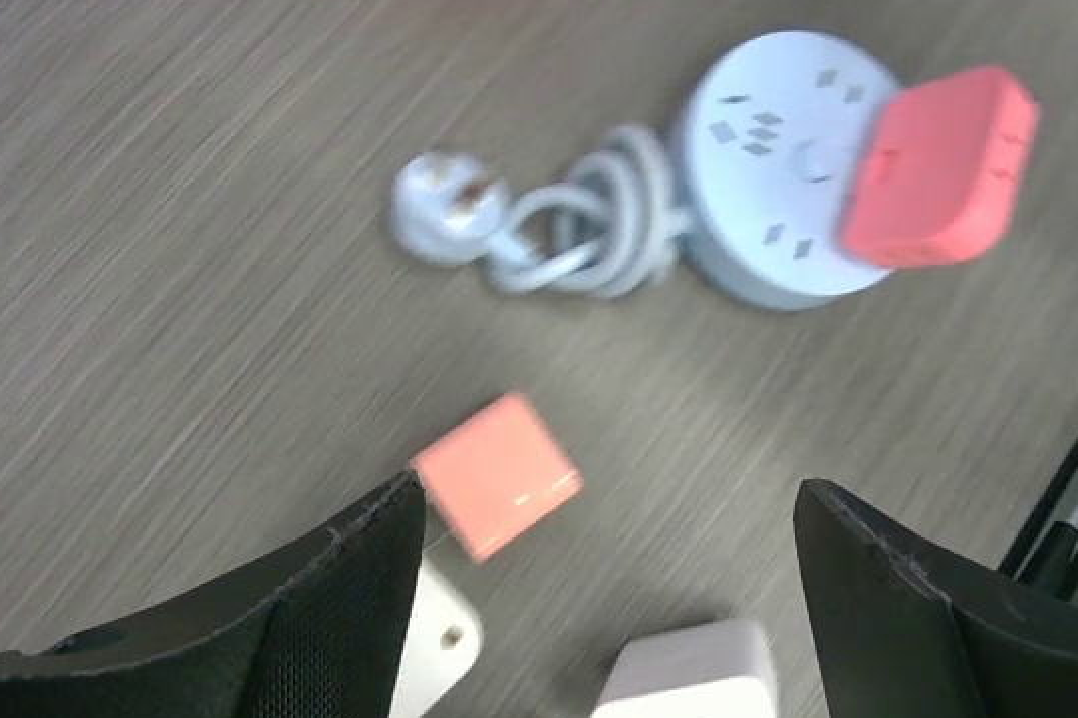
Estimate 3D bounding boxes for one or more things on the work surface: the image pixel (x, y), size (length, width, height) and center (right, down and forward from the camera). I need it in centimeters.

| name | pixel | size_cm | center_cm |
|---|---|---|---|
| pink sticky note | [940, 177] | [6.5, 3.4, 8.5] | [13.1, -6.0, 27.4] |
| white round power strip | [769, 145] | [10.2, 8.1, 3.3] | [8.8, -7.1, 29.6] |

